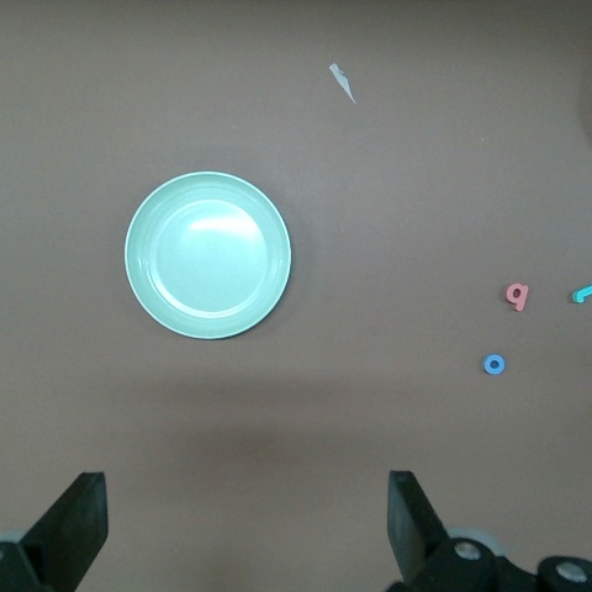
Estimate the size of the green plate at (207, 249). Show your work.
Physical size ≈ 19.8 cm
Opposite edges: (148, 196), (266, 314)
Size in the image = √((266 - 148)² + (314 - 196)²) = 167 px
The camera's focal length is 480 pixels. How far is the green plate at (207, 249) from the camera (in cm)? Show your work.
Distance from the camera = focal length · physical size / size in the image = 480 · 19.8 / 167 = 56.9 cm
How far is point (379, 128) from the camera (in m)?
0.58
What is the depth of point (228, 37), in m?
0.57
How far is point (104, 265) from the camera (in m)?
0.59
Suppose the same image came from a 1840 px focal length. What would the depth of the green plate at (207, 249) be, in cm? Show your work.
Distance from the camera = focal length · physical size / size in the image = 1840 · 19.8 / 167 = 218.2 cm
